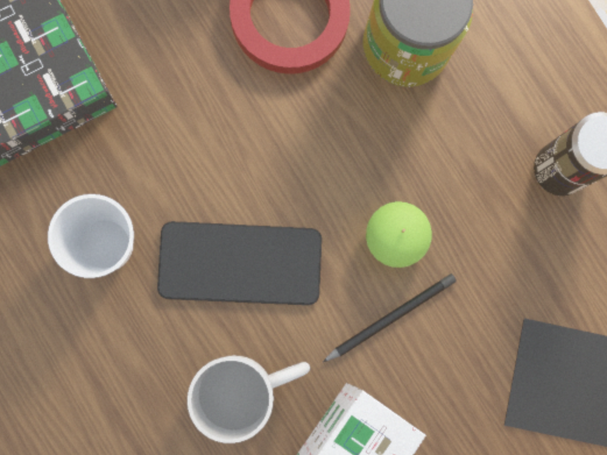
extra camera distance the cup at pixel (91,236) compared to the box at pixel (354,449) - 171 mm
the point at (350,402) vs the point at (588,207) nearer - the point at (350,402)
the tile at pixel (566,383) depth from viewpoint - 954 mm
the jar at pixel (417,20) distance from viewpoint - 855 mm
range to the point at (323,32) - 962 mm
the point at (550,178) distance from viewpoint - 934 mm
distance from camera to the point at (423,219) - 923 mm
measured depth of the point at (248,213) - 964 mm
